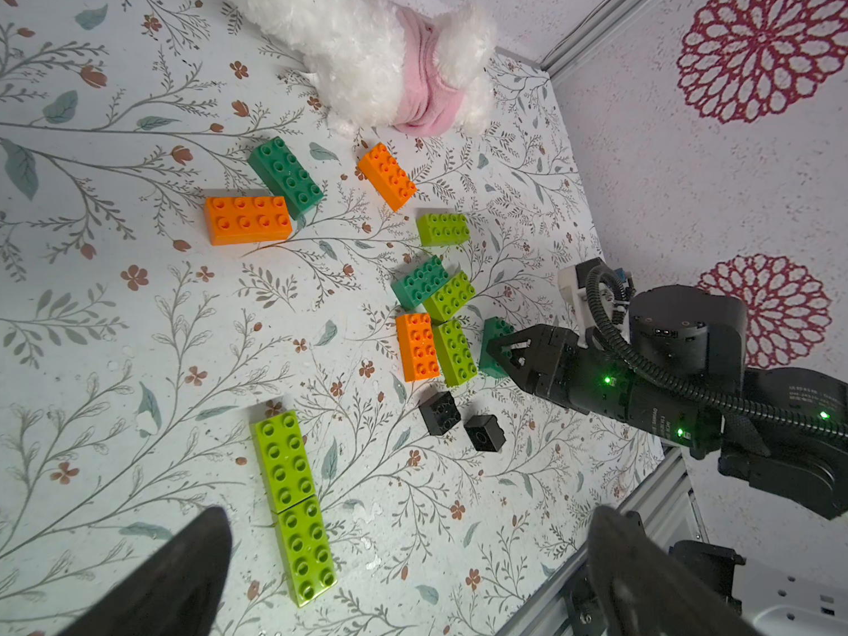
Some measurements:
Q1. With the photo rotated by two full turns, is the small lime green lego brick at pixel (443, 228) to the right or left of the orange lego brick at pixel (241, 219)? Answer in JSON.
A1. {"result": "right"}

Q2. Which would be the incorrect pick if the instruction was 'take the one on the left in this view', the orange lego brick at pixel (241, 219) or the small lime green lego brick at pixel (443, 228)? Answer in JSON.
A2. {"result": "the small lime green lego brick"}

